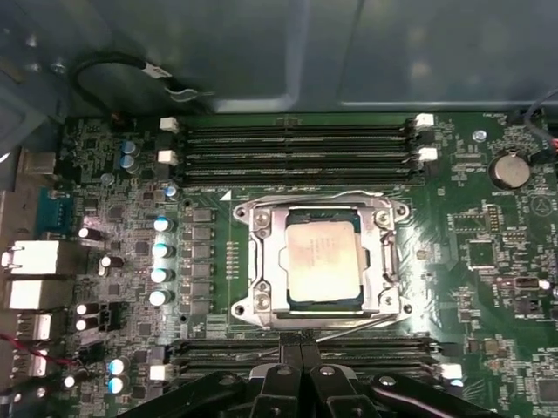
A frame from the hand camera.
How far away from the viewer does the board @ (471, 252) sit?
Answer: Maybe 19.9cm.
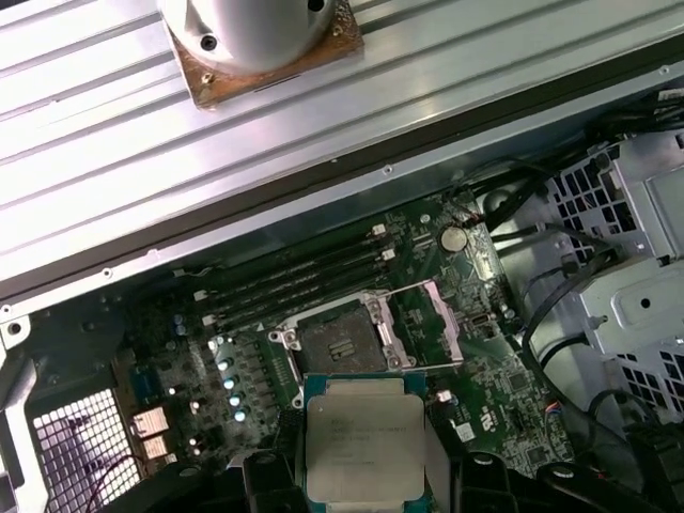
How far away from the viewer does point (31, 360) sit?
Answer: Maybe 20.8cm.
